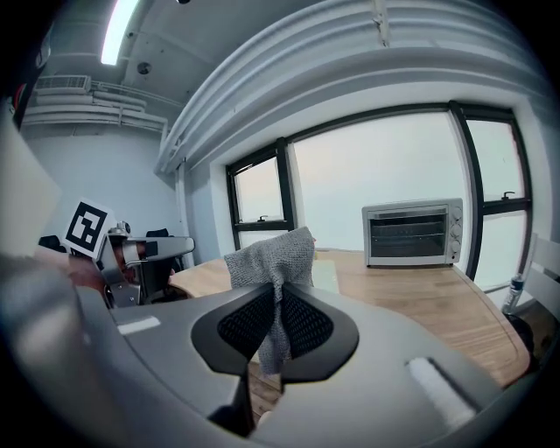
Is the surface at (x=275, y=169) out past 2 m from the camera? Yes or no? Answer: No.
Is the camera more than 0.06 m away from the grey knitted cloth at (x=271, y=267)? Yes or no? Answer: Yes.
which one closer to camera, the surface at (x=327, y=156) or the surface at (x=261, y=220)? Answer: The surface at (x=327, y=156).
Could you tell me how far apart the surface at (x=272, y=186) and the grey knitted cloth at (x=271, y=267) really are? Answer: 1.41 m.
